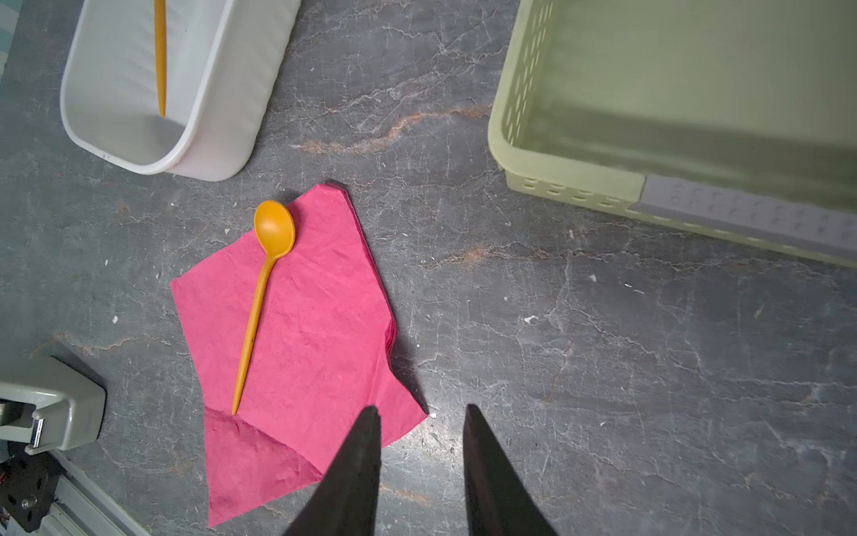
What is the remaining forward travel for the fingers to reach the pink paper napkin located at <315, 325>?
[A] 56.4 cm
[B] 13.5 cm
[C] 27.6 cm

B

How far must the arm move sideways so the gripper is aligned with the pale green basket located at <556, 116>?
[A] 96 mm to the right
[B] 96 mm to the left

A

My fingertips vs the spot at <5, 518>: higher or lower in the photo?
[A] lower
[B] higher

B

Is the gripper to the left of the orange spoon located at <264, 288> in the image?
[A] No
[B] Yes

A

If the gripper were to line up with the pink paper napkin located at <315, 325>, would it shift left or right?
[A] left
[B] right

A

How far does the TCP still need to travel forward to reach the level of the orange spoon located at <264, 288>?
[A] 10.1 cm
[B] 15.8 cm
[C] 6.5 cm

B

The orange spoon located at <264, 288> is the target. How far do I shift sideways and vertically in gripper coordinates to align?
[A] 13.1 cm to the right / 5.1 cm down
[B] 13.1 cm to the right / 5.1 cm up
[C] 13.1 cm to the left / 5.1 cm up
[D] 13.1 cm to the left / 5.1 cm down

D

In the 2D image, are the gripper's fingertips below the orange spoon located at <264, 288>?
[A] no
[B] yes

B

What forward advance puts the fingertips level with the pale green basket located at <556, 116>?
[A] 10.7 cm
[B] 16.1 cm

B

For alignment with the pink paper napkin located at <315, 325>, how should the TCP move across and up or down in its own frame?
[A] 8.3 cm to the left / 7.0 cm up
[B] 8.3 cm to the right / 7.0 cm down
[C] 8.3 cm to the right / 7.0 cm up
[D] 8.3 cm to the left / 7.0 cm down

D

